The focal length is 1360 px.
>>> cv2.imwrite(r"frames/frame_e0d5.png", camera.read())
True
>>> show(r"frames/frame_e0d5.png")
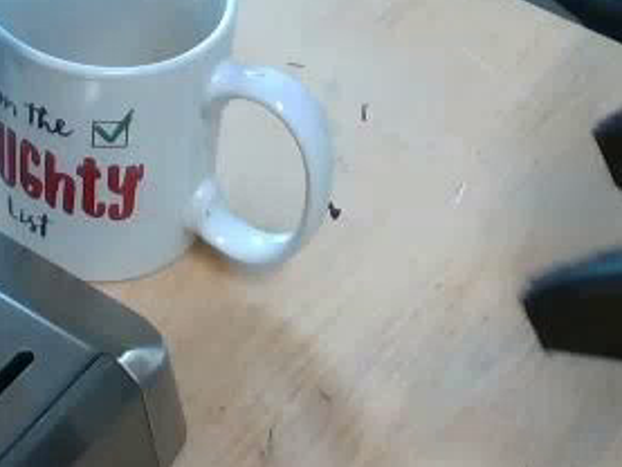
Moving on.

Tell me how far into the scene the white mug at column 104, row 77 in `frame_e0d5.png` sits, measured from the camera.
The white mug at column 104, row 77 in `frame_e0d5.png` sits about 15.3 inches away.
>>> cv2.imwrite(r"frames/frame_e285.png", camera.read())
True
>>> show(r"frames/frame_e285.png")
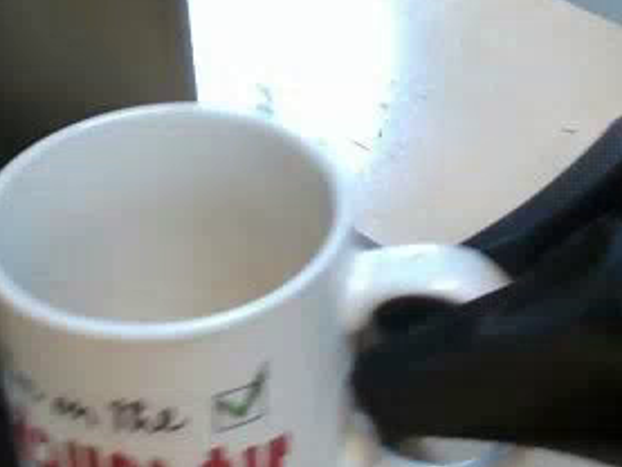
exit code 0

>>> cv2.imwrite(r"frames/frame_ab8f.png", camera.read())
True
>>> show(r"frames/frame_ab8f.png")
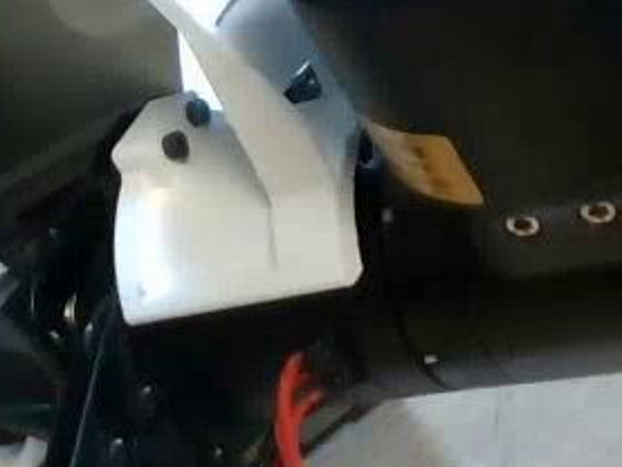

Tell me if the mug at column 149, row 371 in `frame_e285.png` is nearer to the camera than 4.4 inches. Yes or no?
No
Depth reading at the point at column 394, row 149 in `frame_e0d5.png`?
It's about 20.7 inches away.
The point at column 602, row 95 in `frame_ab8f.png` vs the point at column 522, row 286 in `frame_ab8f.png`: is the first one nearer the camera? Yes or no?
Yes
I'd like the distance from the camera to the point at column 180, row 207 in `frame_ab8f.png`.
Somewhere near 10.1 inches.
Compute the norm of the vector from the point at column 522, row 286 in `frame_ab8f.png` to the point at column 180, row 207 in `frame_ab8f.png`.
Straight line: 2.6 inches.
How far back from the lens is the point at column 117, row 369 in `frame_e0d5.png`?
14.3 inches or so.
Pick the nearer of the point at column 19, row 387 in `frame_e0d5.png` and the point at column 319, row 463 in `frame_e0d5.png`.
The point at column 19, row 387 in `frame_e0d5.png` sits closer.
